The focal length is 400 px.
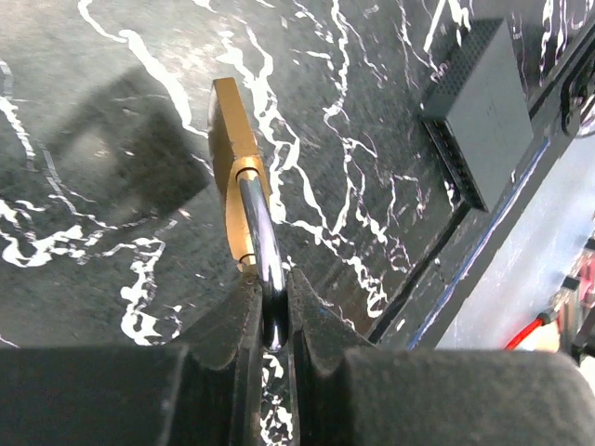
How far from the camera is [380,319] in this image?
0.395 meters

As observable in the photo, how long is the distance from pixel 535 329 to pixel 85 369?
88.7 centimetres

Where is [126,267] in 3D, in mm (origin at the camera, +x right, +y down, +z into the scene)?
(-87, 23, 201)

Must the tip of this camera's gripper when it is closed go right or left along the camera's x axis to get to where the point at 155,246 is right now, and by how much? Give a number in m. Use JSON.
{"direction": "left", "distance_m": 0.066}

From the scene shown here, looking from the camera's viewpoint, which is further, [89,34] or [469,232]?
[469,232]

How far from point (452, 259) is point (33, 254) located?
1.361 feet

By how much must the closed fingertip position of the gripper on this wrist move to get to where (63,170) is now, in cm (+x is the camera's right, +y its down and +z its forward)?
(-9.2, -4.2, 1.9)

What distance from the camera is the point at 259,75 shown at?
0.219m

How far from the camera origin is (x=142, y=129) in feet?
0.608

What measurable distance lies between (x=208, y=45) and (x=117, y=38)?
0.044 metres

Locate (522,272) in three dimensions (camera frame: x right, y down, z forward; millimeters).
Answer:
(352, 78, 640)

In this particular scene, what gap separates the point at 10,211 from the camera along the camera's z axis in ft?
0.522

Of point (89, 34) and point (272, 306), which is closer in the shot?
point (272, 306)

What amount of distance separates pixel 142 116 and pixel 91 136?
0.025 metres

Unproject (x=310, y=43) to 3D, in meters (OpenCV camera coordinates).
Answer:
(0.007, -0.105, 0.235)

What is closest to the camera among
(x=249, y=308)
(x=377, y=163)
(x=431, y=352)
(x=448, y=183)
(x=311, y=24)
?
(x=431, y=352)

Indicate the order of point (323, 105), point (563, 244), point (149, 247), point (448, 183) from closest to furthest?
point (149, 247) → point (323, 105) → point (448, 183) → point (563, 244)

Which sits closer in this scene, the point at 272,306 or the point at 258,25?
the point at 272,306

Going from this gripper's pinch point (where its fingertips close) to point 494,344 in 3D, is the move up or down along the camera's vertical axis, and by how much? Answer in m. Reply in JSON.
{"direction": "down", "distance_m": 0.180}

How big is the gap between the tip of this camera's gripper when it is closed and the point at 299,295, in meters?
0.039

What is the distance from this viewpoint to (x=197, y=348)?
0.239 ft

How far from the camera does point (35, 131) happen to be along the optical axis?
6.17 inches

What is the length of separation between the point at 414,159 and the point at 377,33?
0.371 feet

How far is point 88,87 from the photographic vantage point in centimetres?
16.5

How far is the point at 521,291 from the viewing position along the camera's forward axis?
26.45 inches

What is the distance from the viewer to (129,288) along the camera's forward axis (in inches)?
8.06

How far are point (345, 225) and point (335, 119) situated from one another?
0.082m
